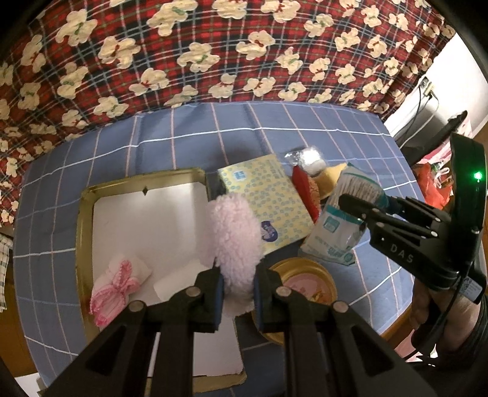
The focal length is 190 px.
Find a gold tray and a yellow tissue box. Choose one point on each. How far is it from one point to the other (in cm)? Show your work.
Gold tray: pixel (158, 180), depth ≈ 24.7 cm
Yellow tissue box: pixel (275, 202), depth ≈ 23.3 cm
Difference across the image ≈ 16.4 cm
Depth difference = 24.7 − 23.3 = 1.4 cm
Straight-line distance = √(difference across the image² + depth difference²) = √(16.4² + 1.4²) = 16.5 cm
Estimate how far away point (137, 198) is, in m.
0.256
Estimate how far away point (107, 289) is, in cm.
16.5
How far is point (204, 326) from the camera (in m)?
0.063
